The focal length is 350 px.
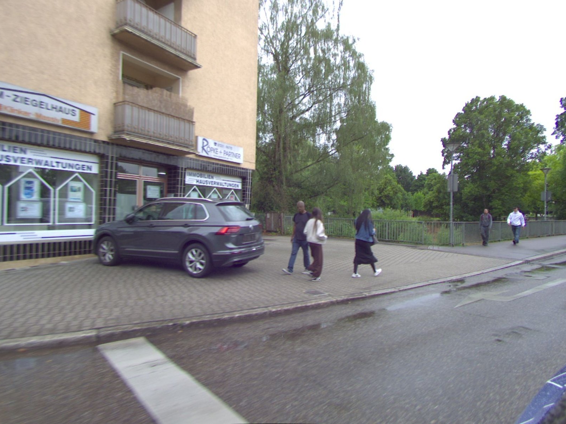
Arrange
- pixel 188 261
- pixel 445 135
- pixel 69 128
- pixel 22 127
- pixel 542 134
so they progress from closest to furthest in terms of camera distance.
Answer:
1. pixel 188 261
2. pixel 22 127
3. pixel 69 128
4. pixel 542 134
5. pixel 445 135

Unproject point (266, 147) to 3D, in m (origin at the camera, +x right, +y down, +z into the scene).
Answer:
(-1.21, -4.59, 25.68)

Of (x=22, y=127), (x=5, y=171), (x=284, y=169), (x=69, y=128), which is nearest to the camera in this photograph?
(x=22, y=127)

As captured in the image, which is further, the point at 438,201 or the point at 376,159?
the point at 438,201

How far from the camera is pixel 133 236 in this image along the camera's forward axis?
7981 mm

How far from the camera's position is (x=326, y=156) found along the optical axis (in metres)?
28.5

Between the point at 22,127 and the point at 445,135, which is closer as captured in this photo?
the point at 22,127

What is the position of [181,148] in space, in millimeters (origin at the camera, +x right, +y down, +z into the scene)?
(-3265, -1965, 11145)

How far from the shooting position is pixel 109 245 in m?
8.34

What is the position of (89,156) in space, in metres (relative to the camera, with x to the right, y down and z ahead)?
(-5.35, -1.48, 9.58)

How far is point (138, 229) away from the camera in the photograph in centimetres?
787

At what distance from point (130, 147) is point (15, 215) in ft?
11.0

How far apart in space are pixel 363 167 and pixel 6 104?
23738mm

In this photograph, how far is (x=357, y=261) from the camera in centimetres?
816

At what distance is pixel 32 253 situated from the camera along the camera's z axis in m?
8.34

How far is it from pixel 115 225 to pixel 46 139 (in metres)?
2.67

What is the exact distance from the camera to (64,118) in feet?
28.1

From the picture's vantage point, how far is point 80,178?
10180 millimetres

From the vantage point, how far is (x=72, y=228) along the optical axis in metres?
9.81

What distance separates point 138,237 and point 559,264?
1211cm

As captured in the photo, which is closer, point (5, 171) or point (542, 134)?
point (5, 171)

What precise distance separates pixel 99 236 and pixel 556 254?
15.4m

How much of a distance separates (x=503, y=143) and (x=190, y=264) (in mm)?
58617
